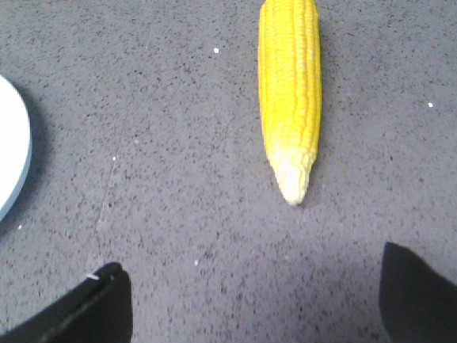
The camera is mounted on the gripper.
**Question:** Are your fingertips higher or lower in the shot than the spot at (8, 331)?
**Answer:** In the shot, the fingertips appear higher than the spot at (8, 331).

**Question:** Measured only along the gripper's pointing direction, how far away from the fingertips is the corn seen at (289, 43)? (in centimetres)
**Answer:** It's 21.4 centimetres.

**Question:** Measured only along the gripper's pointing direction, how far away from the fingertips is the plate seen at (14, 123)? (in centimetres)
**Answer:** It's 20.3 centimetres.

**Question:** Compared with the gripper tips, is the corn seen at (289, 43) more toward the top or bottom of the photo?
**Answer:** The corn seen at (289, 43) is nearer the top of the photo than the gripper tips.

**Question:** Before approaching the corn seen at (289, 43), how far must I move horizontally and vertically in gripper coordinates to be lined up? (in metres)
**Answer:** It's 0.024 metres right and 0.064 metres up in the gripper's frame.

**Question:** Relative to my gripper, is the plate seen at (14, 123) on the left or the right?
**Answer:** Left, no doubt.

